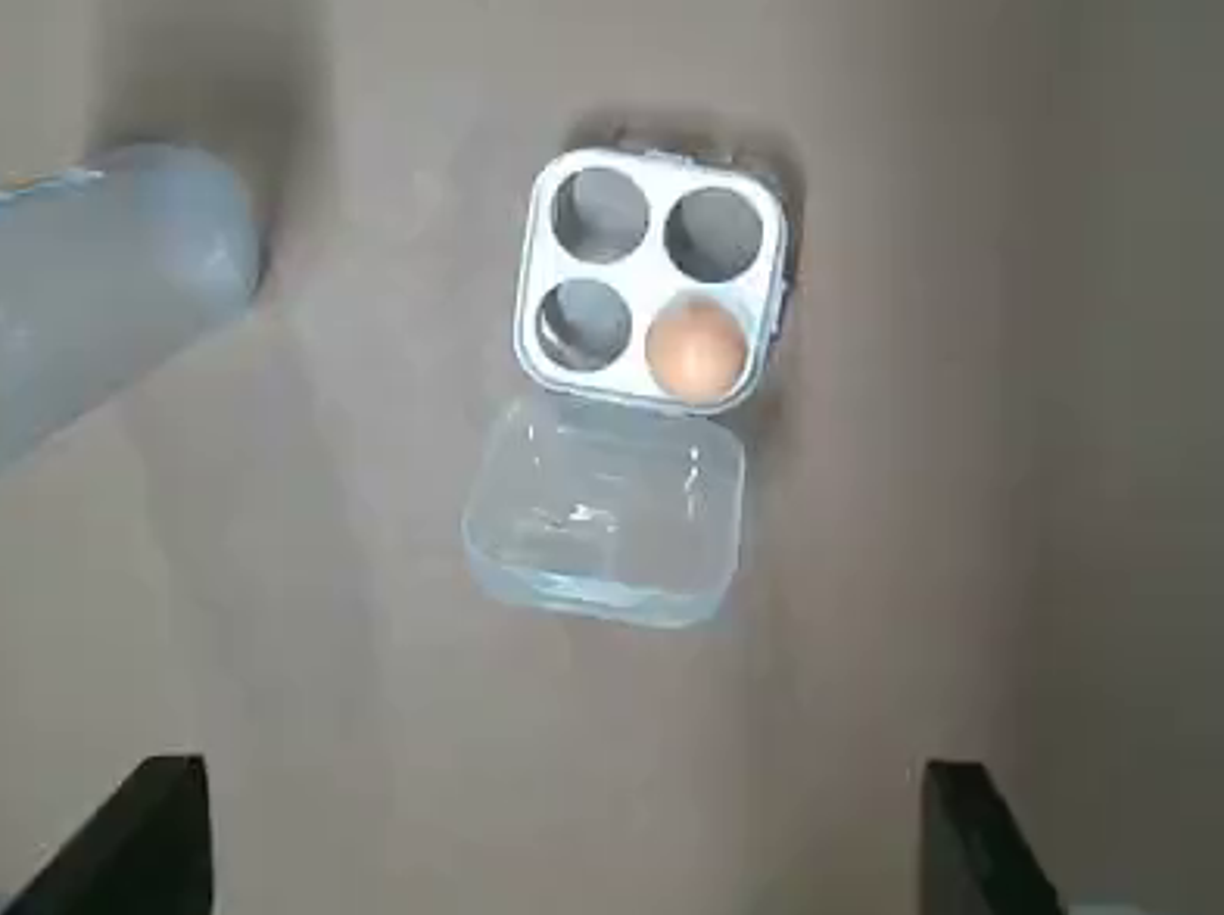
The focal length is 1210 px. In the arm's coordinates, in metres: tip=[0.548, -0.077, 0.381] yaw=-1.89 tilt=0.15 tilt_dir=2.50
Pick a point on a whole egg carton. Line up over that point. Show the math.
Whole egg carton: at (658, 269)
Going straight down, the gripper lands at: (672, 283)
Gap right in the picture ≈ -0.006 m
Gap up in the picture ≈ 0.005 m
Picture right, in the arm's axes = (cos(yaw), sin(yaw)) = (cos(-1.89), sin(-1.89)) = (-0.314, -0.949)
Picture up, in the arm's axes = (-sin(yaw), cos(yaw)) = (0.949, -0.314)
Move = gap right × picture right + gap up × picture up = -0.006 × (-0.314, -0.949) + 0.005 × (0.949, -0.314) = (0.007, 0.004) m
Target = tip + move = (0.548, -0.077) + (0.007, 0.004) = (0.555, -0.073) m
Length of the move = √(0.007² + 0.004²) = 0.008 m
Already lined up (within 0.02 m)? 0.008 < 0.02, so yes
